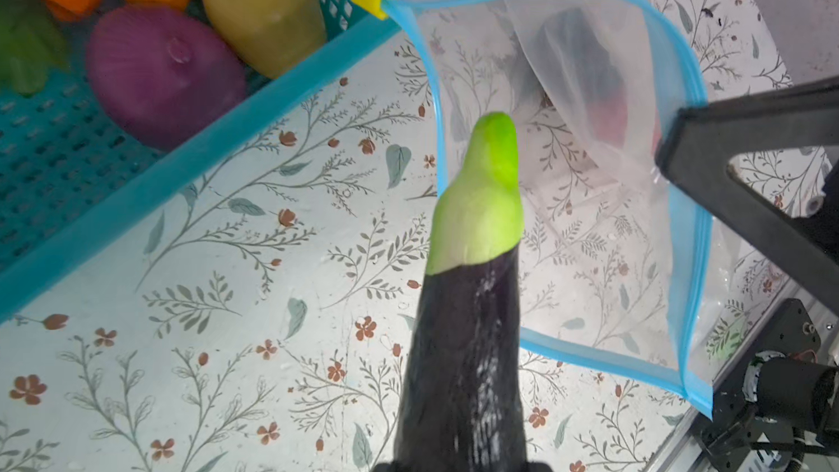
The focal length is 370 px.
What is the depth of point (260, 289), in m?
0.265
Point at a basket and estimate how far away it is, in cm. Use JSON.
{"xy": [58, 181], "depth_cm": 22.9}
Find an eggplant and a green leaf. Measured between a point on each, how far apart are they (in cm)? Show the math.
Eggplant: pixel (461, 441), depth ≈ 7.9 cm
Green leaf: pixel (208, 466), depth ≈ 25.3 cm
Difference across the image ≈ 19.3 cm
Depth difference = 25.3 − 7.9 = 17.4 cm
Distance = √(difference across the image² + depth difference²) = √(19.3² + 17.4²) = 26.0 cm
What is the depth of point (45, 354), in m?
0.228
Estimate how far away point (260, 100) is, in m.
0.172
